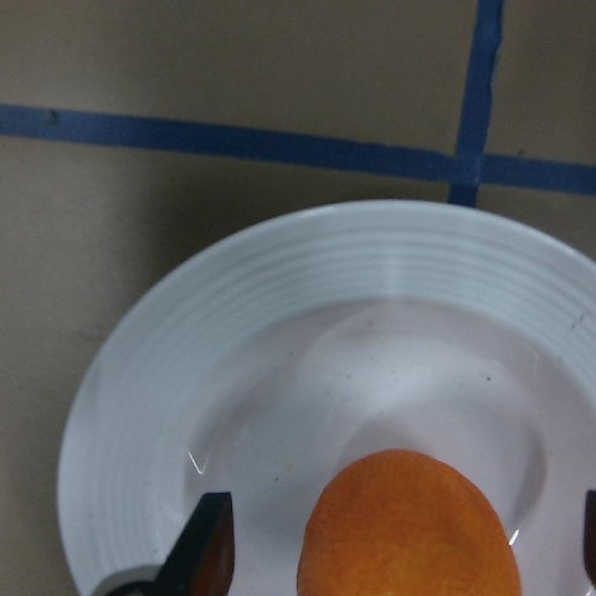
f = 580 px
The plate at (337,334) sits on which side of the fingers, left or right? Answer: left
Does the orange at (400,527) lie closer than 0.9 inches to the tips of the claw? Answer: Yep
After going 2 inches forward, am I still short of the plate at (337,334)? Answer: Nope
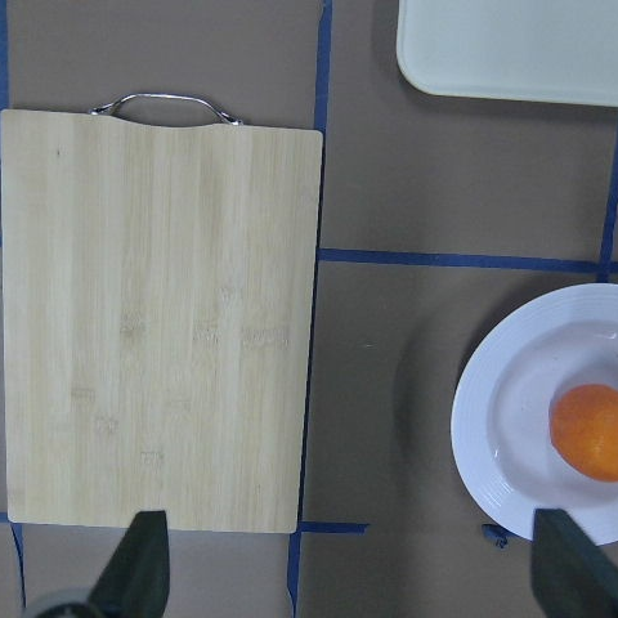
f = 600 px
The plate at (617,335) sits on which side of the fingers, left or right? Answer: right
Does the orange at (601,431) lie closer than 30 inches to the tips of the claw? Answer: Yep
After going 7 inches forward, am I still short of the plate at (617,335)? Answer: Yep
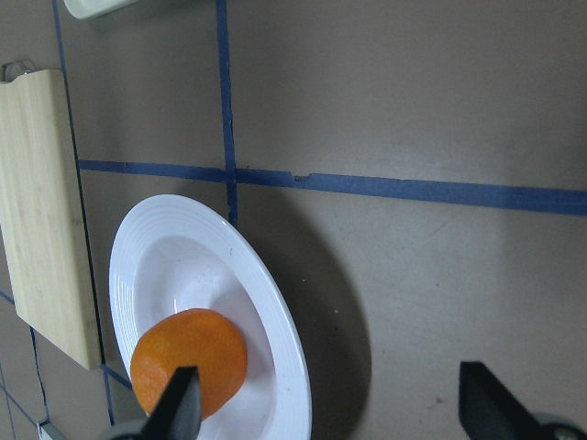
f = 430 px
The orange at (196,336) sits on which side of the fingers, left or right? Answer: left
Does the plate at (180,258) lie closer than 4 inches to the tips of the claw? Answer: Nope
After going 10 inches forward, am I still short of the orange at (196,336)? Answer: Nope
